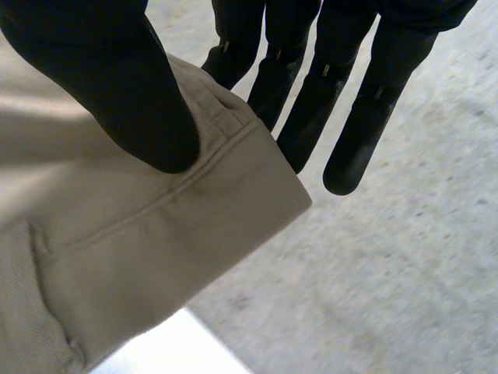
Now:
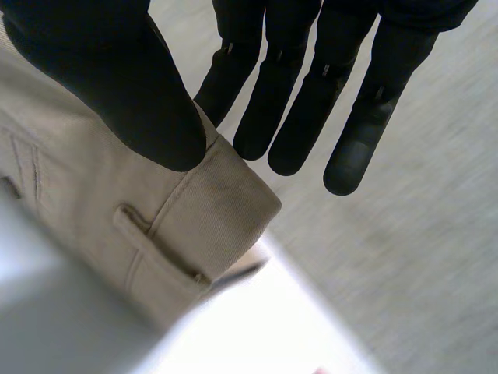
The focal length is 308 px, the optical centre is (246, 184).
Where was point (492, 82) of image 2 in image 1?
[438, 162]
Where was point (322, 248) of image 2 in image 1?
[306, 364]
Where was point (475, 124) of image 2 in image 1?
[434, 203]
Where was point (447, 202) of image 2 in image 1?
[429, 288]
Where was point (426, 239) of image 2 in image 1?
[418, 335]
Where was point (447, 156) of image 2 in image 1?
[417, 238]
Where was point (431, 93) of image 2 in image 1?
[385, 177]
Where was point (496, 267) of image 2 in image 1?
out of view
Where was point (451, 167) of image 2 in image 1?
[423, 249]
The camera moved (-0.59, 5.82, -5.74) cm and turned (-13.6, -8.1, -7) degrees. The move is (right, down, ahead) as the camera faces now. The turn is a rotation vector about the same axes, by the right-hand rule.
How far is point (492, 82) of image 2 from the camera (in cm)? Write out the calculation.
In image 1: (438, 162)
Lens distortion: small
Without the rotation = (438, 162) rotated by (13.6, 8.1, 7) degrees = (521, 110)
Disparity in x = 521 - 492 = 29 px
Pixels from centre = 521 - 246 = 275 px
Depth = (focal length * move right - pixels from centre * move ahead) / disparity = (308 * (-0.59) - 275 * (-5.74)) / 29 = (-181.72 - (-1578.5)) / 29 = 1396.78 / 29 = 48.2 cm
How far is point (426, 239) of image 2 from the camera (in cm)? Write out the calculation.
In image 1: (418, 335)
Lens distortion: small
Without the rotation = (418, 335) rotated by (13.6, 8.1, 7) degrees = (444, 283)
Disparity in y = 283 - 239 = 44 px
Pixels from centre = 283 - 184 = 99 px
Depth = (focal length * move down - pixels from centre * move ahead) / disparity = (308 * 5.82 - 99 * (-5.74)) / 44 = (1792.56 - (-568.26)) / 44 = 2360.82 / 44 = 53.7 cm
